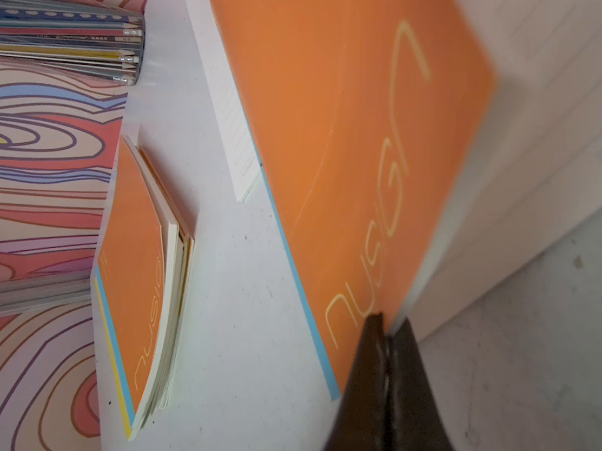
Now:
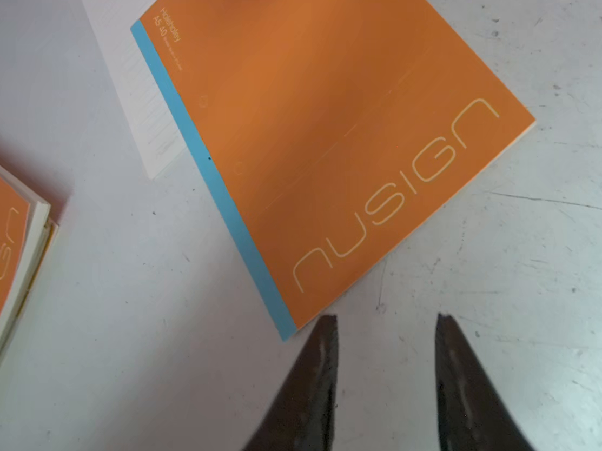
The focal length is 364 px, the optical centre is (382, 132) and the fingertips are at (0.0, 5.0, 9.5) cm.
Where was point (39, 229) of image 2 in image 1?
[173, 245]
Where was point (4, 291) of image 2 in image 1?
[161, 297]
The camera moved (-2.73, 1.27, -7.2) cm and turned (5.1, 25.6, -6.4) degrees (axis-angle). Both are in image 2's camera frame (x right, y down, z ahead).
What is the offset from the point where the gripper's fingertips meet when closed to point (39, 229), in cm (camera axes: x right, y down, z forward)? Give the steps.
Match in image 1: (173, 245)
Lens distortion: small
Without the rotation = (173, 245) rotated by (-5.1, -25.6, 6.4) degrees = (-192, 306)
Disparity in x = -192 − 39 = -231 px
Pixels from centre = -192 − 382 = -574 px
Depth = (focal length × move right − pixels from centre × move ahead) ÷ disparity = (364 × (-2.73) − (-574) × (-7.2)) ÷ (-231) = (-993.72 − 4132.8) ÷ (-231) = -5126.52 ÷ (-231) = 22.2 cm
Right of the camera ≈ -21.1 cm
Down from the camera ≈ 5.5 cm
Offset = (right, down, depth) − fingertips = (-21.1, 5.5, 22.2) − (0.0, 5.0, 9.5) = (-21.1, 0.5, 12.7) cm
Between the fingers? no
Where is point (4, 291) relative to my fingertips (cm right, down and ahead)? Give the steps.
Match in image 1: (161, 297)
Lens distortion: small
Without the rotation = (161, 297) rotated by (-5.1, -25.6, 6.4) degrees = (-247, 399)
Disparity in x = -247 − 4 = -251 px
Pixels from centre = -247 − 382 = -629 px
Depth = (focal length × move right − pixels from centre × move ahead) ÷ disparity = (364 × (-2.73) − (-629) × (-7.2)) ÷ (-251) = (-993.72 − 4528.8) ÷ (-251) = -5522.52 ÷ (-251) = 22.0 cm
Right of the camera ≈ -23.0 cm
Down from the camera ≈ 9.1 cm
Offset = (right, down, depth) − fingertips = (-23.0, 9.1, 22.0) − (0.0, 5.0, 9.5) = (-23.0, 4.1, 12.5) cm
Between the fingers? no
